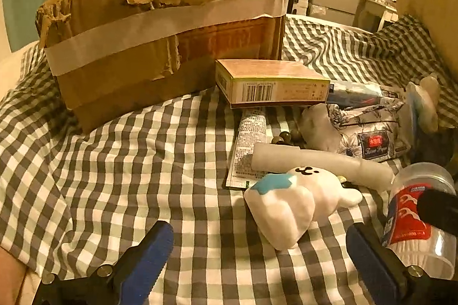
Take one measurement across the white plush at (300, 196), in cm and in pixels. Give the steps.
Actual size ≈ 5.8 cm
Edges: (257, 225), (334, 174)
Size in the image = sqrt((334 - 257)^2 + (225 - 174)^2) = 92 px
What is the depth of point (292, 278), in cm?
12.9
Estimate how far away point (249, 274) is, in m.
0.129
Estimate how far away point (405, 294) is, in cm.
5.5
